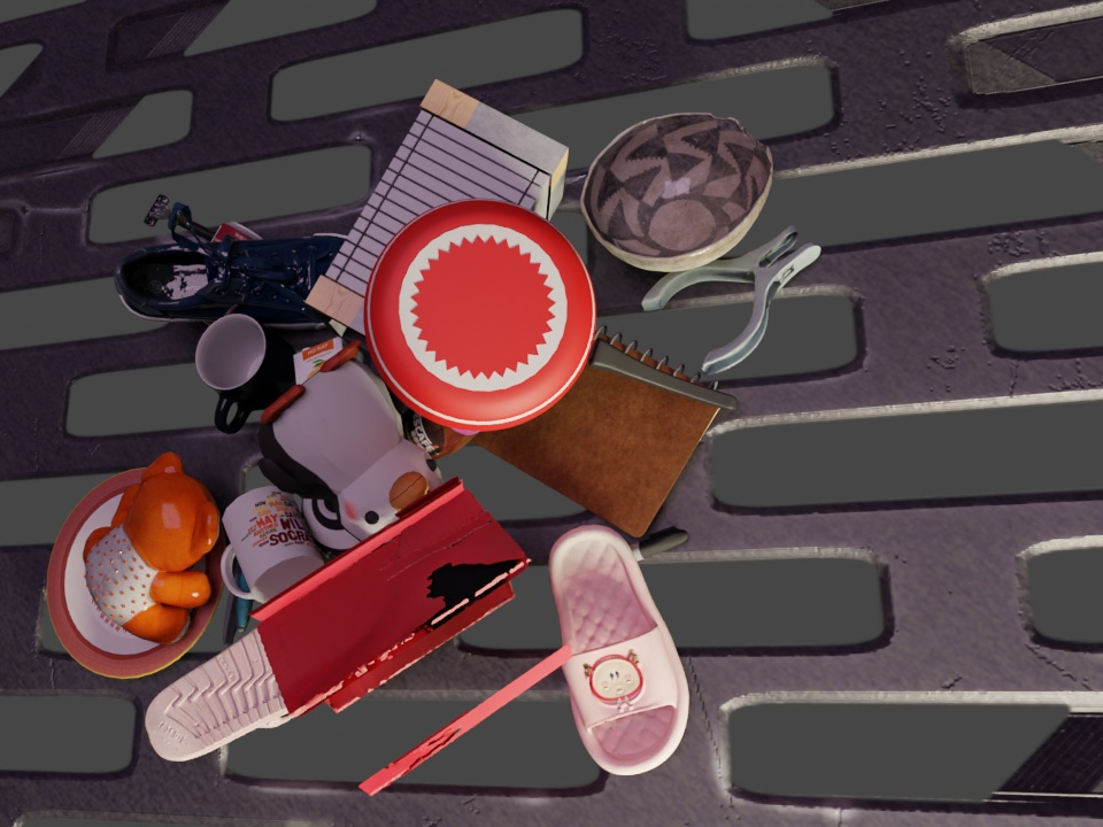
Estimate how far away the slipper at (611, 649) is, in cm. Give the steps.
Opposite edges: (587, 526), (648, 772)
Real span across the view ≈ 22.7 cm
Span in pixels = √((648 − 587)² + (772 − 526)²) = 253 px
Focal length ≈ 1050 px
Distance from the camera = focal length × real span / span in pixels = 1050 × 22.7 / 253 = 94.2 cm
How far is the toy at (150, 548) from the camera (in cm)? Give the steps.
Opposite edges: (210, 492), (106, 619)
Real span across the view ≈ 17.1 cm
Span in pixels = √((210 − 106)² + (619 − 492)²) = 164 px
Distance from the camera = focal length × real span / span in pixels = 1050 × 17.1 / 164 = 109.5 cm
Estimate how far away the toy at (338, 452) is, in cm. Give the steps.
Opposite edges: (294, 386), (388, 524)
Real span across the view ≈ 15.7 cm
Span in pixels = √((388 − 294)² + (524 − 386)²) = 167 px
Distance from the camera = focal length × real span / span in pixels = 1050 × 15.7 / 167 = 98.7 cm
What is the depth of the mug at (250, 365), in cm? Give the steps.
Opposite edges: (235, 312), (235, 432)
Real span across the view ≈ 12.8 cm
Span in pixels = 432 − 312 = 120 px
Distance from the camera = focal length × real span / span in pixels = 1050 × 12.8 / 120 = 112.0 cm
